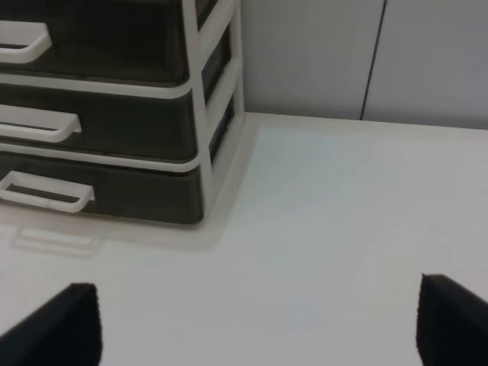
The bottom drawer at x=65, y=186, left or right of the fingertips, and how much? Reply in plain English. 18.6 centimeters to the left, more or less.
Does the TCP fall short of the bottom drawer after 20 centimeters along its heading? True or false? True.
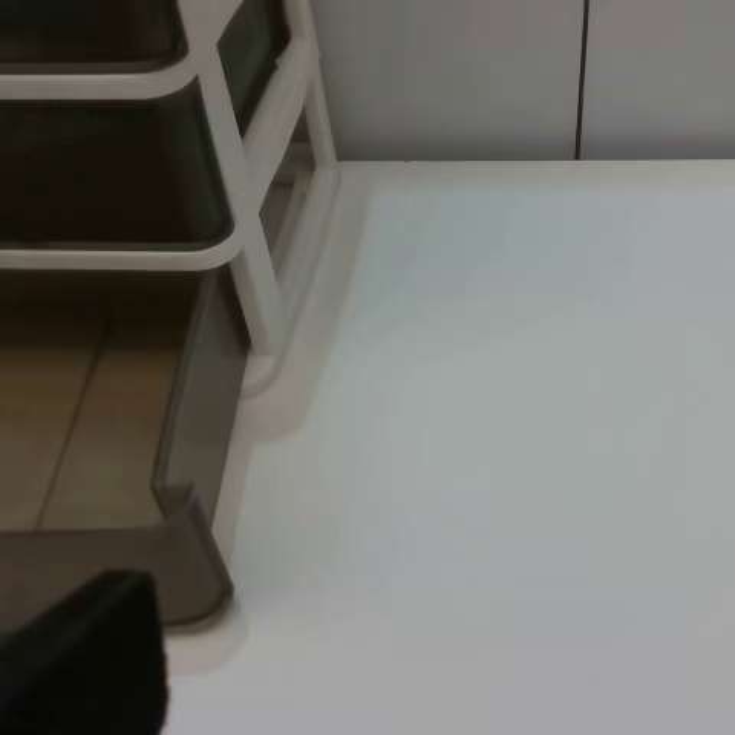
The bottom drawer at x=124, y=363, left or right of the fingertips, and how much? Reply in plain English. 18.7 centimeters to the left, more or less.
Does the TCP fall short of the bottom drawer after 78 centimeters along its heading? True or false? False.
